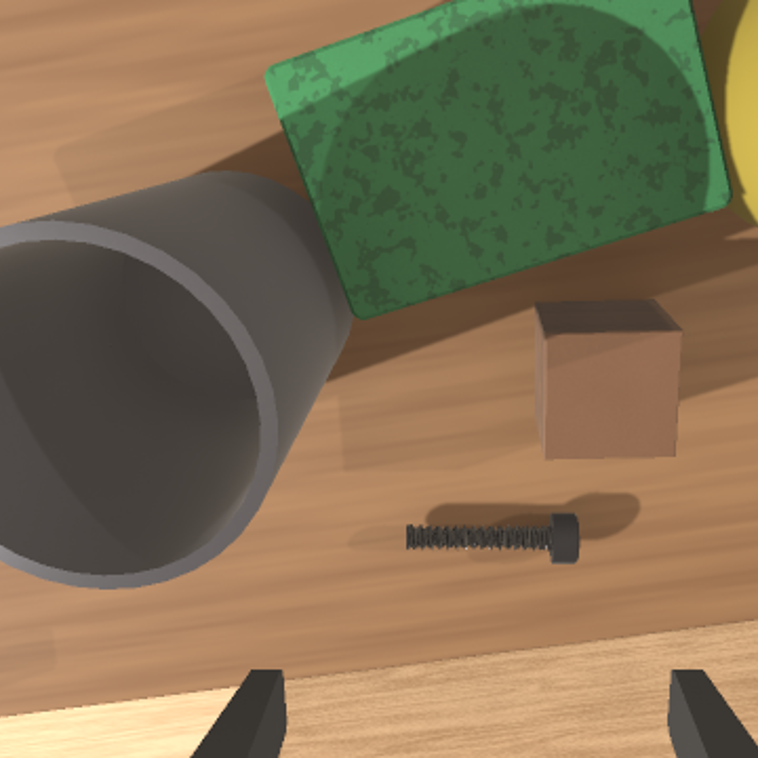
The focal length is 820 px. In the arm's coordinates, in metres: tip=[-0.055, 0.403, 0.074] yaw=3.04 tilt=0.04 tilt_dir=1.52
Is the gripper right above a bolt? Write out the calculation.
Bolt: pixel (523, 535)
Spot straight below the gripper: (474, 473)
Error right in the picture ≈ 0.015 m
Error up in the picture ≈ -0.017 m
Picture right, in the arm's axes = (cos(yaw), sin(yaw)) = (cos(3.04), sin(3.04)) = (-0.995, 0.101)
Picture up, in the arm's axes = (-sin(yaw), cos(yaw)) = (-0.101, -0.995)
Move = error right × picture right + error up × picture up = 0.015 × (-0.995, 0.101) + (-0.017) × (-0.101, -0.995) = (-0.013, 0.018) m
Target = tip + move = (-0.055, 0.403) + (-0.013, 0.018) = (-0.068, 0.421) m
Distance to move = √((-0.013)² + 0.018²) = 0.022 m
Lined up (within 0.02 m)? 0.022 ≥ 0.02, so no
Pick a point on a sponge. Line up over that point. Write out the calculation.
Sponge: pixel (500, 140)
Spot straight below the gripper: (474, 473)
Error right in the picture ≈ 0.006 m
Error up in the picture ≈ 0.099 m
Picture right, in the arm's axes = (cos(yaw), sin(yaw)) = (cos(3.04), sin(3.04)) = (-0.995, 0.101)
Picture up, in the arm's axes = (-sin(yaw), cos(yaw)) = (-0.101, -0.995)
Move = error right × picture right + error up × picture up = 0.006 × (-0.995, 0.101) + 0.099 × (-0.101, -0.995) = (-0.016, -0.098) m
Target = tip + move = (-0.055, 0.403) + (-0.016, -0.098) = (-0.071, 0.305) m
Distance to move = √((-0.016)² + (-0.098)²) = 0.099 m
Lined up before moving (within 0.02 m)? 0.099 ≥ 0.02, so no
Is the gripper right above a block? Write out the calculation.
Block: pixel (607, 380)
Spot straight below the gripper: (474, 473)
Error right in the picture ≈ 0.033 m
Error up in the picture ≈ 0.042 m
Picture right, in the arm's axes = (cos(yaw), sin(yaw)) = (cos(3.04), sin(3.04)) = (-0.995, 0.101)
Picture up, in the arm's axes = (-sin(yaw), cos(yaw)) = (-0.101, -0.995)
Move = error right × picture right + error up × picture up = 0.033 × (-0.995, 0.101) + 0.042 × (-0.101, -0.995) = (-0.037, -0.038) m
Target = tip + move = (-0.055, 0.403) + (-0.037, -0.038) = (-0.092, 0.365) m
Distance to move = √((-0.037)² + (-0.038)²) = 0.053 m
Lined up (within 0.02 m)? 0.053 ≥ 0.02, so no
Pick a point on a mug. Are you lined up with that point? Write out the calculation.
Mug: pixel (112, 377)
Spot straight below the gripper: (474, 473)
Error right in the picture ≈ -0.094 m
Error up in the picture ≈ 0.041 m
Picture right, in the arm's axes = (cos(yaw), sin(yaw)) = (cos(3.04), sin(3.04)) = (-0.995, 0.101)
Picture up, in the arm's axes = (-sin(yaw), cos(yaw)) = (-0.101, -0.995)
Move = error right × picture right + error up × picture up = -0.094 × (-0.995, 0.101) + 0.041 × (-0.101, -0.995) = (0.089, -0.050) m
Target = tip + move = (-0.055, 0.403) + (0.089, -0.050) = (0.034, 0.353) m
Distance to move = √(0.089² + (-0.050)²) = 0.102 m
Lined up (within 0.02 m)? 0.102 ≥ 0.02, so no
